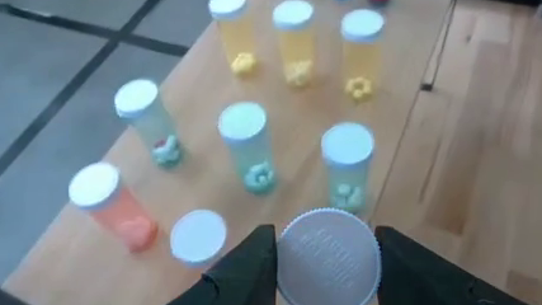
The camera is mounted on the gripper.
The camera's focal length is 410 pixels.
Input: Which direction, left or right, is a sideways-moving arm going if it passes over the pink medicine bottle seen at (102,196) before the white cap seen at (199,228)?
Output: Right
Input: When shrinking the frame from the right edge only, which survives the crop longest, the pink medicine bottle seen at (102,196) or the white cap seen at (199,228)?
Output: The pink medicine bottle
